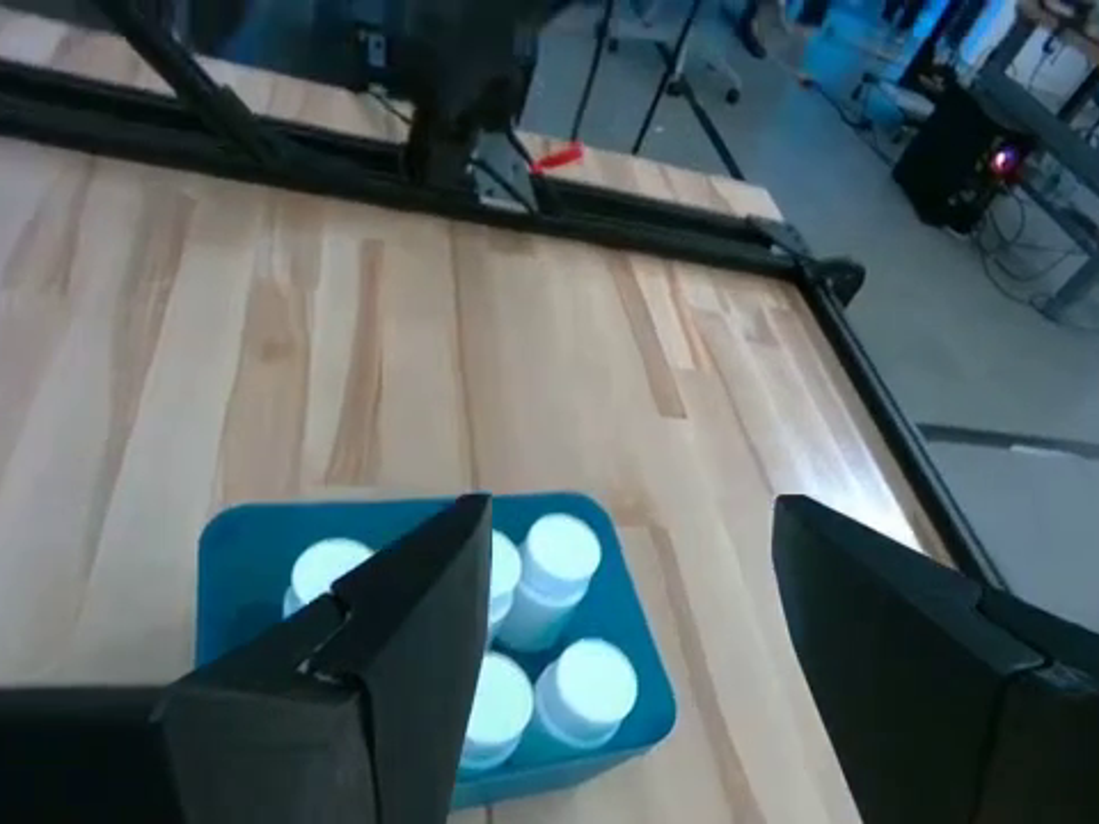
- distance from camera to the teal basket: 12.6 inches
- the white bottle @ (562, 548) physical width: 1.1 inches
- the white bottle @ (562, 548) depth (from camera): 13.5 inches
